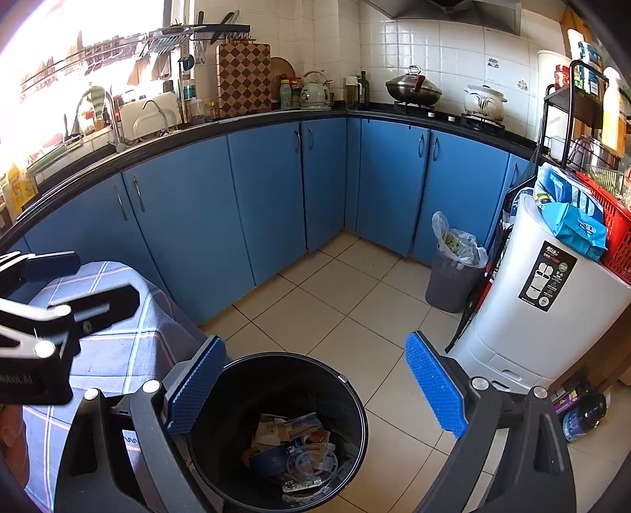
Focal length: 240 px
<question>Pixel (x=273, y=270): how much farther than pixel (x=120, y=341)? Tell me briefly.</question>
<answer>Estimated 94.5 centimetres.</answer>
<question>Let me know how far beyond pixel (x=140, y=196) pixel (x=245, y=319) sits along the viewing direction. Tell me briefly.</question>
<answer>About 47.2 centimetres.</answer>
<question>Estimate depth: pixel (x=180, y=392). Tell me briefly.</question>
<answer>Close to 6.6 centimetres.</answer>
<question>Pixel (x=255, y=221) is less than 210 centimetres from camera, true? True or false?</question>
<answer>true</answer>
<question>What's the depth of pixel (x=231, y=375) in this frame? Tell me briefly.</question>
<answer>The camera is 30.3 centimetres from pixel (x=231, y=375).</answer>
<question>What's the length of the vector from pixel (x=140, y=196) to pixel (x=231, y=375)? Tell me briefly.</question>
<answer>About 59.4 centimetres apart.</answer>
<question>What's the as-the-crow-flies distance from pixel (x=180, y=392) to pixel (x=255, y=221)? Tell me briefly.</question>
<answer>Estimated: 94.9 centimetres.</answer>
